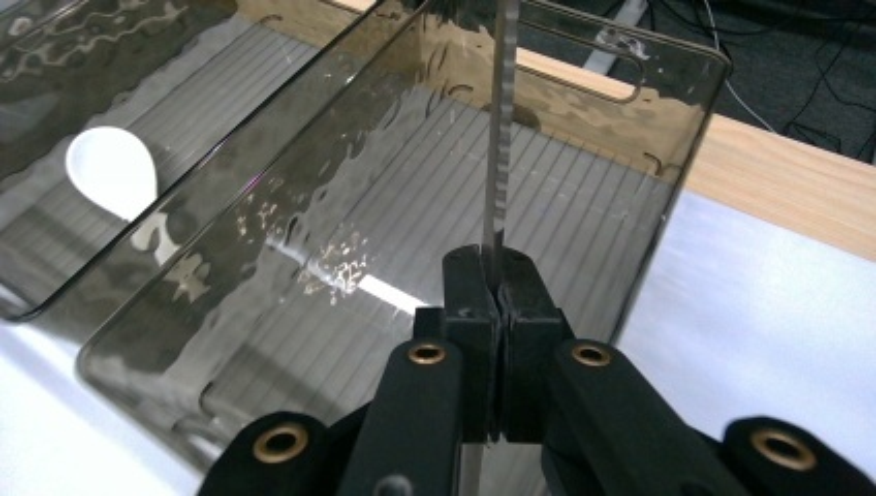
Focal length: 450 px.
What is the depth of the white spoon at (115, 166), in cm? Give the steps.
Actual size ≈ 4.4 cm
Edge pixels: (86, 196), (141, 141)
Apparent size = √((141 - 86)² + (196 - 141)²) = 78 px
Depth = focal length × actual size / apparent size = 450 × 4.4 / 78 = 25.4 cm
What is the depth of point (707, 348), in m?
0.218
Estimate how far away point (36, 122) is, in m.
0.270
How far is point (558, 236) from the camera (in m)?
0.254
